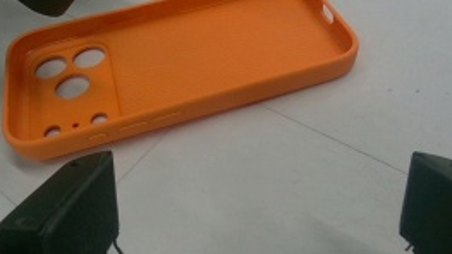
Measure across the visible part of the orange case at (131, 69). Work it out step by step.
Physical span ~ 15.7 cm
Endpoints: (3, 105), (336, 13)
Apparent span = sqrt((336 - 3)**2 + (105 - 13)**2) = 345 px
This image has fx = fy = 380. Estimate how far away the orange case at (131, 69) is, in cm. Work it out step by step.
Distance = focal length * physical span / apparent span = 380 * 15.7 / 345 = 17.3 cm
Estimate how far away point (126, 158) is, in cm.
15.2
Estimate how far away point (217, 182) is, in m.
0.141
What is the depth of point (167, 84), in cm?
16.9
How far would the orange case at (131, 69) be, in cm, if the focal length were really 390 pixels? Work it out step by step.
Distance = focal length * physical span / apparent span = 390 * 15.7 / 345 = 17.7 cm
